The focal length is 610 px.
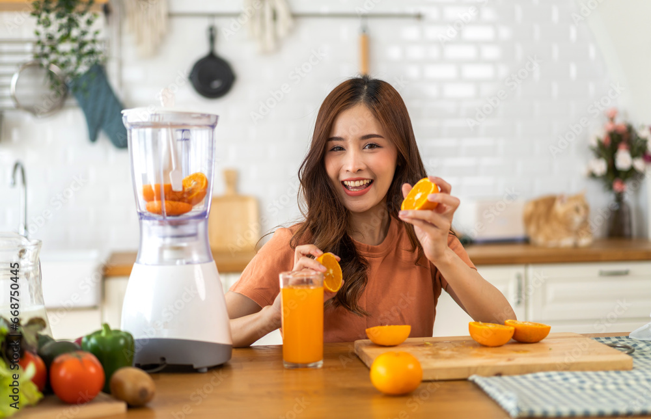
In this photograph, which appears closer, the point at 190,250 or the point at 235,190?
the point at 190,250

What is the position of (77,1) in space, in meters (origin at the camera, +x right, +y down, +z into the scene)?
(-1.13, -0.95, 2.78)

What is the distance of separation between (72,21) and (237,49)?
2.55 ft

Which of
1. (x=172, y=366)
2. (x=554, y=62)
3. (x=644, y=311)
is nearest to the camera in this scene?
(x=172, y=366)

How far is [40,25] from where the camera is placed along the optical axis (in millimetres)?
2836

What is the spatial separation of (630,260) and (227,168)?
1.98 metres

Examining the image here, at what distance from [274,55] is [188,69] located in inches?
17.3

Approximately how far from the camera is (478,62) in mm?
3297

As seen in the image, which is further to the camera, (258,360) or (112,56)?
(112,56)

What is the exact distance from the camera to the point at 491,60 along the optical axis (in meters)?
3.30

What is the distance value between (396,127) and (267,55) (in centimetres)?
167

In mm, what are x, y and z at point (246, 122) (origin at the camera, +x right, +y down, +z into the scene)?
(-405, -445, 3137)

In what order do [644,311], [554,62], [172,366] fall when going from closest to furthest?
[172,366] < [644,311] < [554,62]

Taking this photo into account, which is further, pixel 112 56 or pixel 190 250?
pixel 112 56

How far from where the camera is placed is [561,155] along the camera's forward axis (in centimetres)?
338

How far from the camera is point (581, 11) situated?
10.9ft

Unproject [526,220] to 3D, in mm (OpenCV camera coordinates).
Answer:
(1048, 56, 3186)

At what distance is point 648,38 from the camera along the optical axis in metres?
3.04

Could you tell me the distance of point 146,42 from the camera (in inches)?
118

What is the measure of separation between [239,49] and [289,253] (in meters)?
1.78

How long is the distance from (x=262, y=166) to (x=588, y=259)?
1632mm

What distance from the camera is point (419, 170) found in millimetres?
1711

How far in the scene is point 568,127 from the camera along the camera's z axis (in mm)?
3381
